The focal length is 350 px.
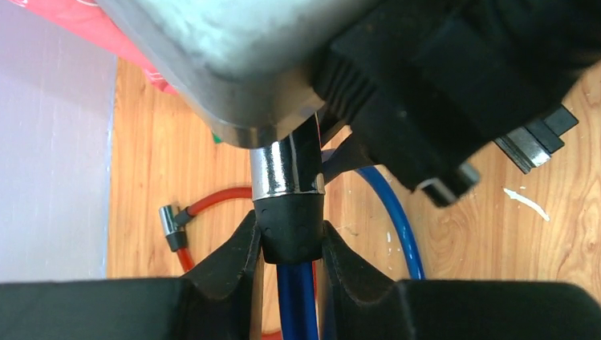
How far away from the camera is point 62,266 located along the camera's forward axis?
0.533m

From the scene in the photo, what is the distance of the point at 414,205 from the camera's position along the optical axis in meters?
0.287

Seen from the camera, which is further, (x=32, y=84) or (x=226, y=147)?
(x=32, y=84)

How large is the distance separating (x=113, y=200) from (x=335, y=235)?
1.820 ft

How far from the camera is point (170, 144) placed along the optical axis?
0.486m

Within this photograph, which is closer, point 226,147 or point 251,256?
point 251,256

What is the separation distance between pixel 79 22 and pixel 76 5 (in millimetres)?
13

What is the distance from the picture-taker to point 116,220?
1.843ft

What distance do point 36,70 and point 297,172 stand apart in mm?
577

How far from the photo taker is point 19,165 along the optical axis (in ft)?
1.613

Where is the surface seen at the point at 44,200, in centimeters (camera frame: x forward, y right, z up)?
(51.5, -38.5, -4.5)

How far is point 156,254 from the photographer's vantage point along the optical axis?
493 mm

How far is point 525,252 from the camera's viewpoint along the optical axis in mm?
240

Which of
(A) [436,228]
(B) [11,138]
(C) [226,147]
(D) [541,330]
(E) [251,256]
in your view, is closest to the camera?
(D) [541,330]

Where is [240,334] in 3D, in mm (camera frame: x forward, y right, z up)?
(71, -13, -34)

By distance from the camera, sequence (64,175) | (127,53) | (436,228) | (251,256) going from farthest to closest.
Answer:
(64,175)
(127,53)
(436,228)
(251,256)

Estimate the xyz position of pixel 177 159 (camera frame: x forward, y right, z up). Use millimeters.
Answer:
(475, -168, 15)

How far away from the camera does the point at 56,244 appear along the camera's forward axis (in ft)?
1.729

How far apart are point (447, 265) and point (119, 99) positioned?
1.791 feet

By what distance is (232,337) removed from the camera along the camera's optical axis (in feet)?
0.204

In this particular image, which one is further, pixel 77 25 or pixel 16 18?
pixel 16 18

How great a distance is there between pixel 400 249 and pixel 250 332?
229 mm

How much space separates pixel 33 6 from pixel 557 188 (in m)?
0.414
